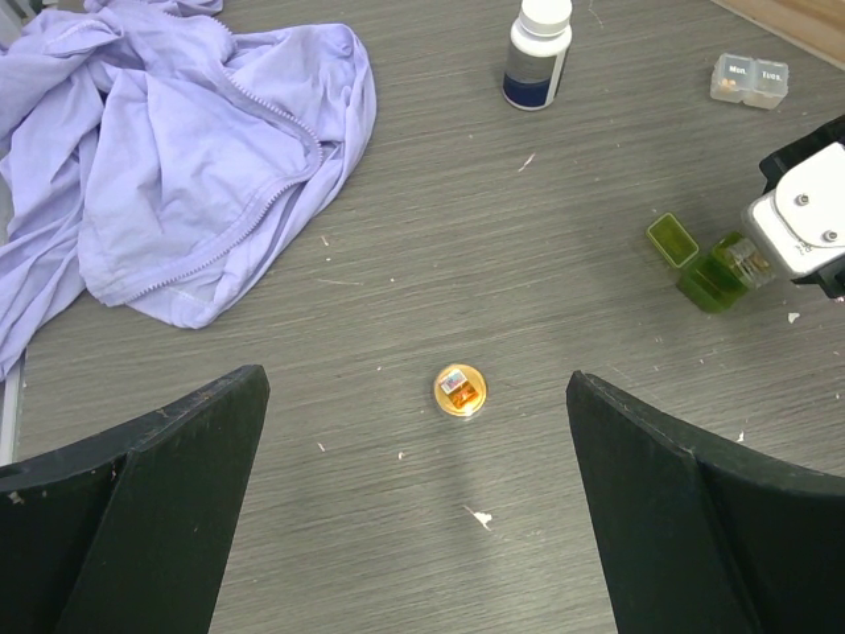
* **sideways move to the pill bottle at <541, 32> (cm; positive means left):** -9.3
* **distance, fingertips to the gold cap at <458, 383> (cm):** 21.7
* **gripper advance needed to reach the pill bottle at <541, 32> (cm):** 34.3
